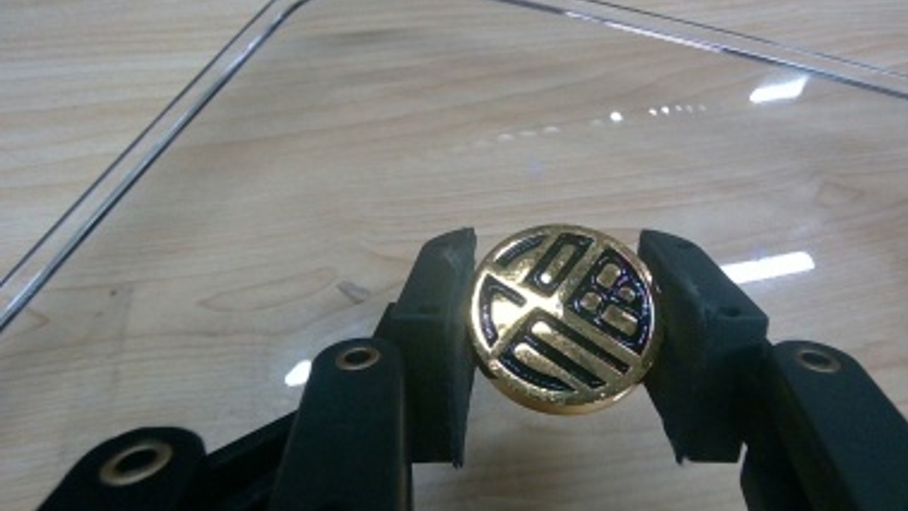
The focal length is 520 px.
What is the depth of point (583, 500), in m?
0.121
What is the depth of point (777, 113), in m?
0.209
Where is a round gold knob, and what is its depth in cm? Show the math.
Position in the image: (564, 317)
Endpoints: (470, 320), (660, 320)
Span in pixels = 660 − 470 = 190 px
True span ≈ 2.9 cm
Depth = focal length × true span ÷ span in pixels = 520 × 2.9 ÷ 190 = 7.9 cm
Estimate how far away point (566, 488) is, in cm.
12.2
